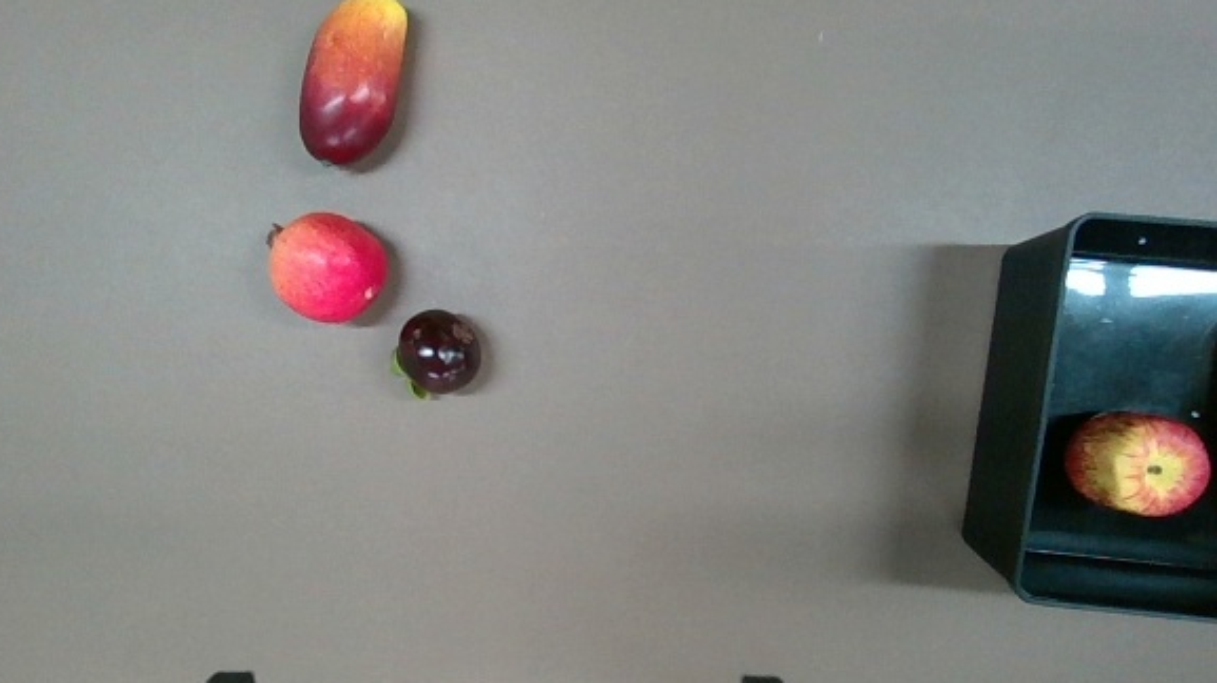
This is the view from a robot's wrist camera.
Operator: Turn the image upside down: which of the small dark fruit at [437, 357] or the apple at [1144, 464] would now appear lower?
Robot: the small dark fruit
Operator: Does dragging the box at [1106, 300] leftward take it away from the middle of the image?
Robot: no
Operator: To put a marker next to the small dark fruit at [437, 357] on the side nearest the apple, should it go on the right or left of the small dark fruit at [437, 357] in the photo?
Robot: right
Operator: If this photo were mirrored left-to-right, would the small dark fruit at [437, 357] appear on the left or right of the apple?
Robot: right
Operator: If you had to point to where the box at [1106, 300] isn't, would you point left or right of centre?
Robot: left
